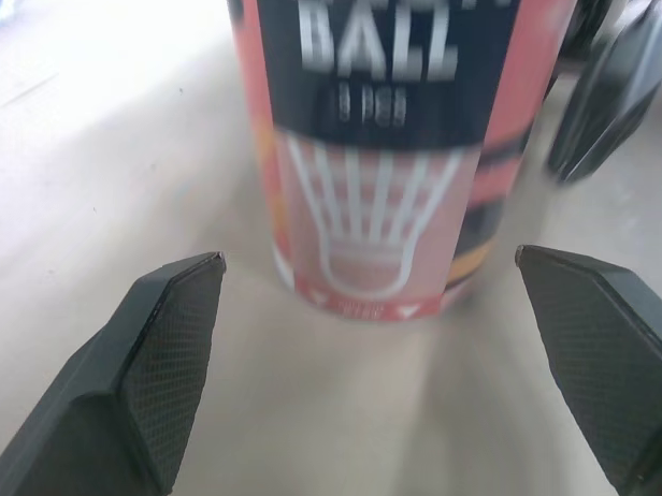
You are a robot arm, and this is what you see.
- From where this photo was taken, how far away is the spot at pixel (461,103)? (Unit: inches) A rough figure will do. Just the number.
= 3
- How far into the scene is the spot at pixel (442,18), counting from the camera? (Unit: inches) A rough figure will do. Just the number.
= 2
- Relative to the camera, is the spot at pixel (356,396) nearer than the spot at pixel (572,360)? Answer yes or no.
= No
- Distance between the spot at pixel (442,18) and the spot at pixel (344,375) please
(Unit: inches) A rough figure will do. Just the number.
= 3
